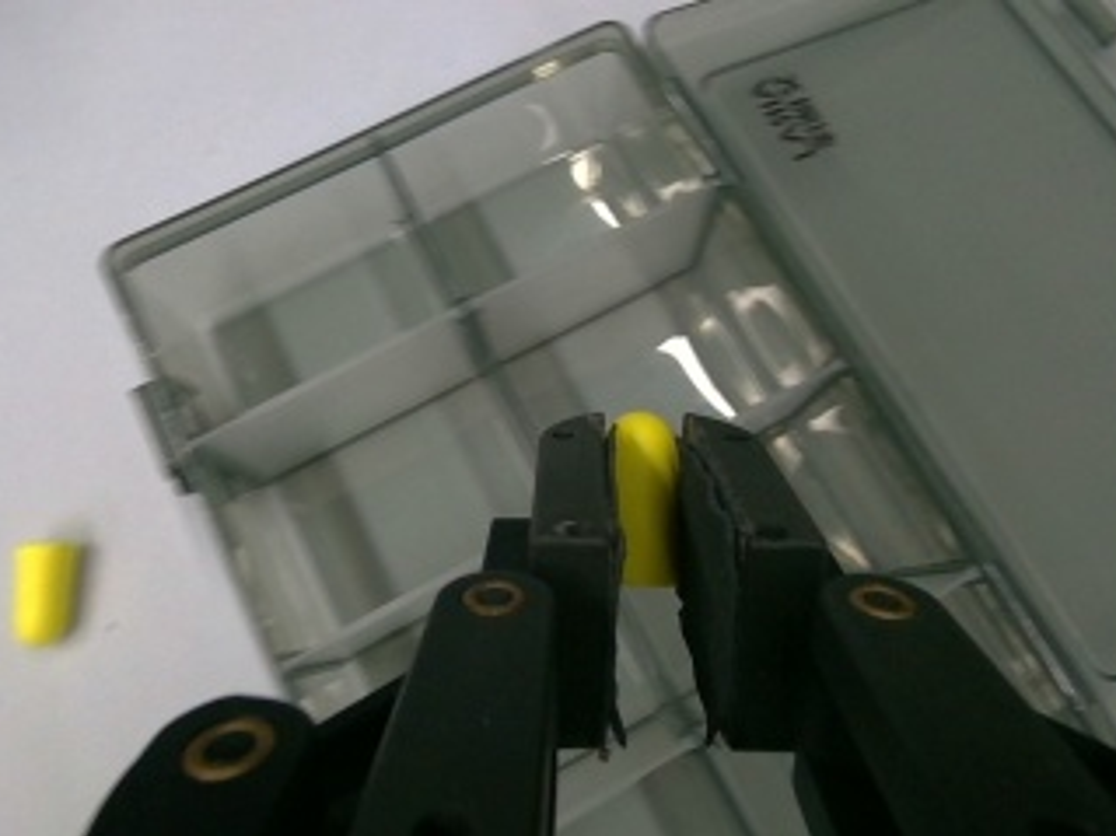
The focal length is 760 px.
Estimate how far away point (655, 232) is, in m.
0.174
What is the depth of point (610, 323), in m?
0.202
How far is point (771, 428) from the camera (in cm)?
19.3
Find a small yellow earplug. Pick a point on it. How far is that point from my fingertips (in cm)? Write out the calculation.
Where the fingertips would meet: at (625, 464), depth ≈ 11.2 cm
Small yellow earplug: at (50, 561), depth ≈ 17.9 cm
Ahead = object depth - fingertip depth = 17.9 - 11.2 = 6.7 cm
Right of the fingertips ≈ -13.1 cm
Down from the fingertips ≈ 2.7 cm
Total distance = √(ahead² + right² + down²) = √(6.7² + (-13.1)² + 2.7²) = 15.0 cm
